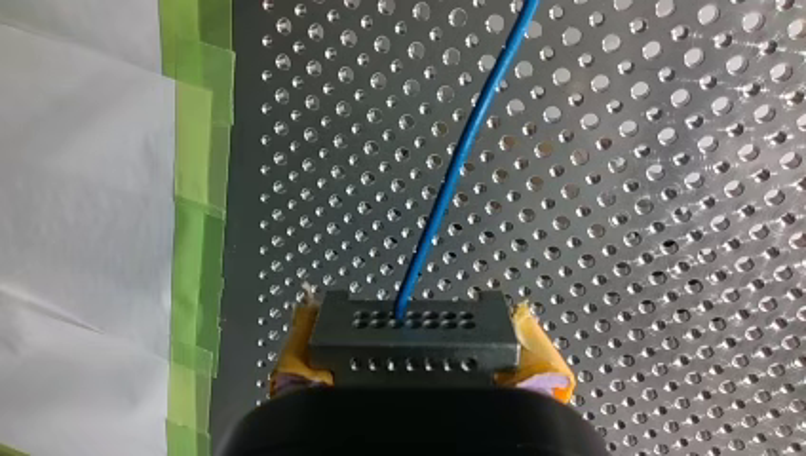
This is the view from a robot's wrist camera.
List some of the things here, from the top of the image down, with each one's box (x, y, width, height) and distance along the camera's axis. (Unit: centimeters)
1. green tape: [160, 0, 74, 456], 35.0 cm
2. white paper sheet: [0, 25, 175, 431], 41.2 cm

